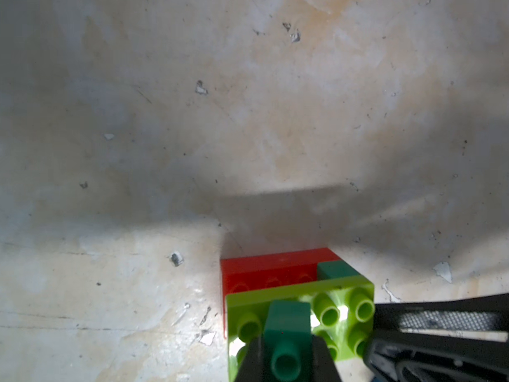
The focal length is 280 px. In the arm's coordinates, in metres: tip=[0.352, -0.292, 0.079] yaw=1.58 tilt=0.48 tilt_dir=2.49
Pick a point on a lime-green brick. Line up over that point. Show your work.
Lime-green brick: pixel (349, 291)
Going straight down, the gripper lands at: (291, 350)
Offset right in the image ≈ 0.028 m
Offset up in the image ≈ 0.012 m
Image right, in the arm's axes = (cos(yaw), sin(yaw)) = (cos(1.58), sin(1.58)) = (-0.009, 1.000)
Image up, in the arm's axes = (-sin(yaw), cos(yaw)) = (-1.000, -0.009)
Move = offset right * image right + offset up * image up = 0.028 * (-0.009, 1.000) + 0.012 * (-1.000, -0.009) = (-0.012, 0.028) m
Goal = tip + move = (0.352, -0.292) + (-0.012, 0.028) = (0.340, -0.264) m
Distance to move = sqrt((-0.012)^2 + 0.028^2) = 0.030 m
Lined up before moving (within 0.02 m)? 0.030 >= 0.02, so no
